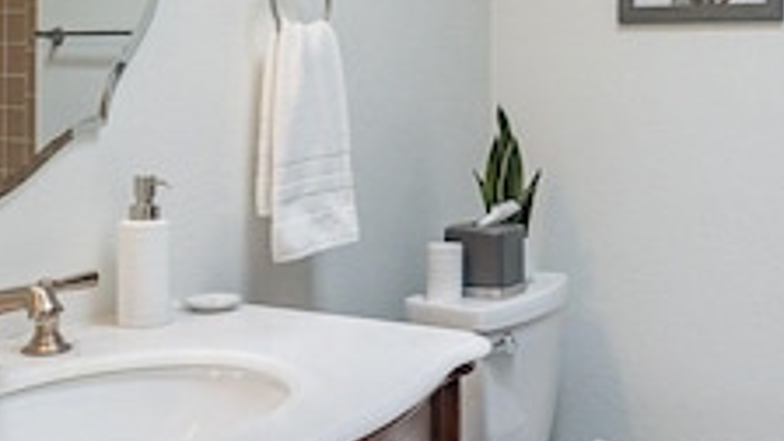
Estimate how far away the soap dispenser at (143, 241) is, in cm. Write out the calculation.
Edges: (141, 174), (144, 327)
Physical span ≈ 20.4 cm
Apparent span = √((144 - 141)² + (327 - 174)²) = 153 px
Focal length ≈ 1000 px
Distance from the camera = focal length · physical span / apparent span = 1000 · 20.4 / 153 = 133.3 cm
